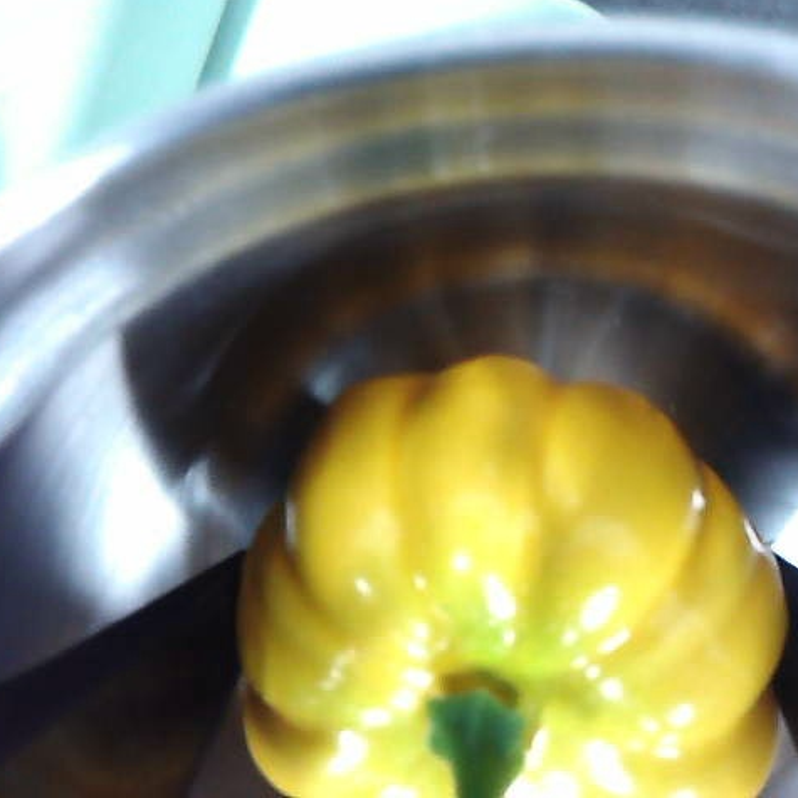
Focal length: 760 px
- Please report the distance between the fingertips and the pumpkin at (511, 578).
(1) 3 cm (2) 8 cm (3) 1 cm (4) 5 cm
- 4
